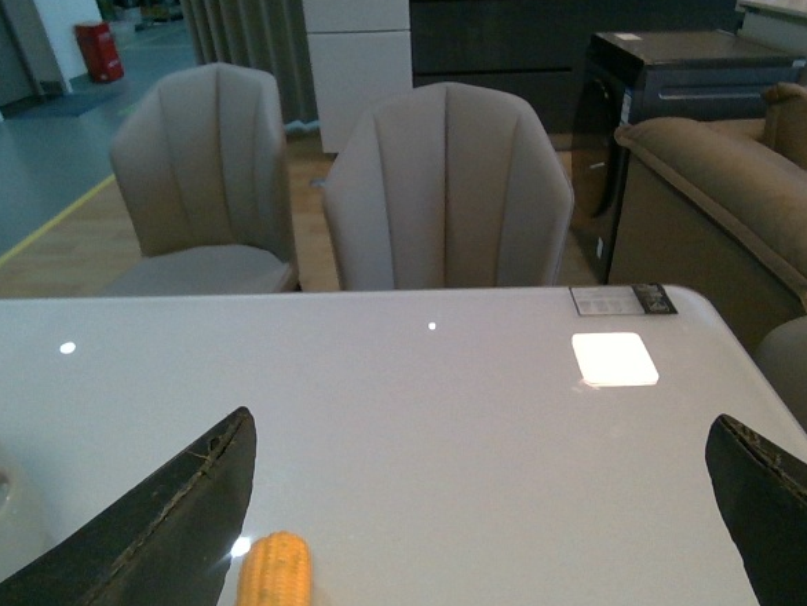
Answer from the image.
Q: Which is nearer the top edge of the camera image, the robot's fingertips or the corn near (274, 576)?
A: the robot's fingertips
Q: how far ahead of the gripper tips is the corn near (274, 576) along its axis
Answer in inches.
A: about 5.7 inches
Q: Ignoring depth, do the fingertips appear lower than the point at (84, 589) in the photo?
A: no
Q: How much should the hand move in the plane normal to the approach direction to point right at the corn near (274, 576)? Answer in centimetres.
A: 11.4 centimetres to the left and 26.0 centimetres down
